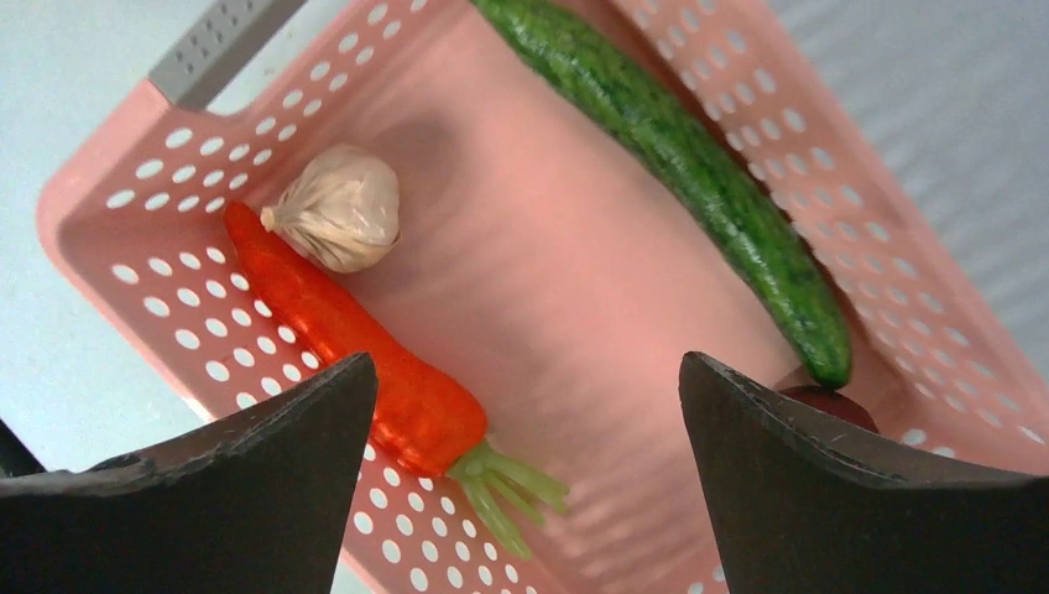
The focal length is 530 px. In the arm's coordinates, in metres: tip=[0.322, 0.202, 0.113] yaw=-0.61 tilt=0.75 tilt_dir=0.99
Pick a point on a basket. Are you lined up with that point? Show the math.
Basket: pixel (552, 285)
Spot straight below the gripper: (533, 309)
Gap right in the image ≈ 0.008 m
Gap up in the image ≈ 0.011 m
Image right, in the arm's axes = (cos(yaw), sin(yaw)) = (cos(-0.61), sin(-0.61)) = (0.820, -0.573)
Image up, in the arm's axes = (-sin(yaw), cos(yaw)) = (0.573, 0.820)
Move = gap right × image right + gap up × image up = 0.008 × (0.820, -0.573) + 0.011 × (0.573, 0.820) = (0.013, 0.004) m
Target = tip + move = (0.322, 0.202) + (0.013, 0.004) = (0.335, 0.206) m
Distance to move = √(0.013² + 0.004²) = 0.014 m
Lined up (within 0.02 m)? 0.014 < 0.02, so yes
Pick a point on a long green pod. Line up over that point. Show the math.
Long green pod: pixel (591, 73)
Spot straight below the gripper: (533, 309)
Gap right in the image ≈ 0.022 m
Gap up in the image ≈ 0.094 m
Image right, in the arm's axes = (cos(yaw), sin(yaw)) = (cos(-0.61), sin(-0.61)) = (0.820, -0.573)
Image up, in the arm's axes = (-sin(yaw), cos(yaw)) = (0.573, 0.820)
Move = gap right × image right + gap up × image up = 0.022 × (0.820, -0.573) + 0.094 × (0.573, 0.820) = (0.072, 0.064) m
Target = tip + move = (0.322, 0.202) + (0.072, 0.064) = (0.394, 0.266) m
Distance to move = √(0.072² + 0.064²) = 0.096 m
Lined up before moving (within 0.02 m)? 0.096 ≥ 0.02, so no
